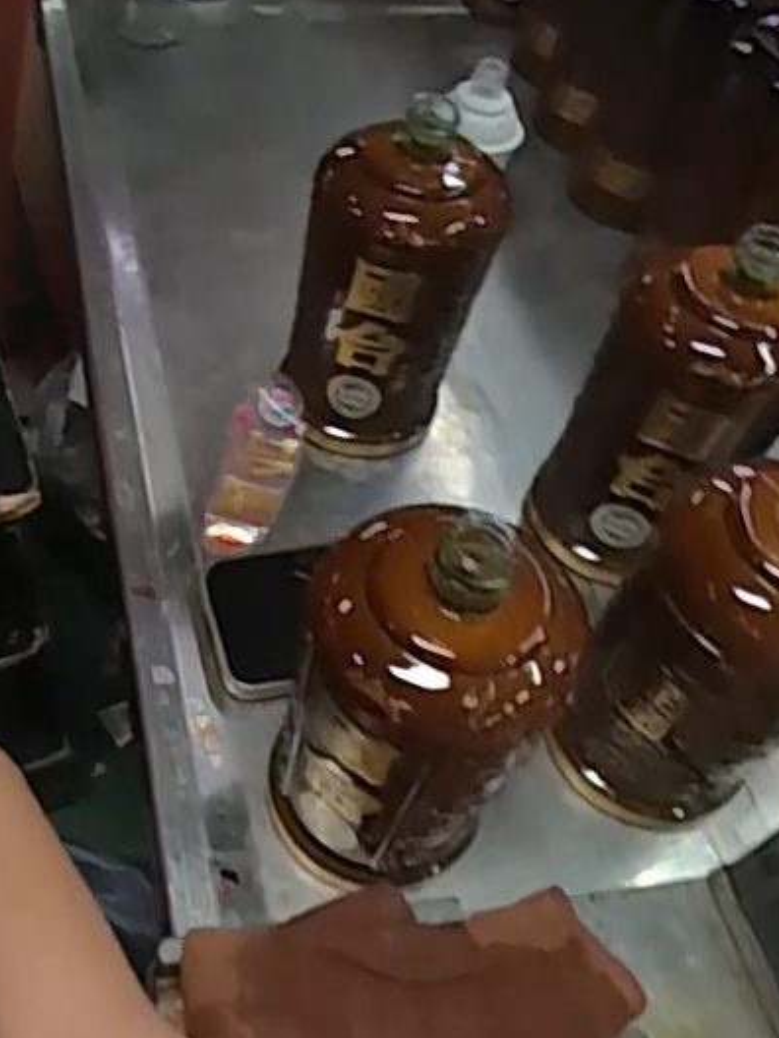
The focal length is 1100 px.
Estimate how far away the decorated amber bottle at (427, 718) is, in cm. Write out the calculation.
Edge pixels: (420, 503), (420, 883)
Real span: about 14.0 cm
Span in the image = 883 - 503 = 380 px
Distance = focal length * real span / span in the image = 1100 * 14.0 / 380 = 40.5 cm
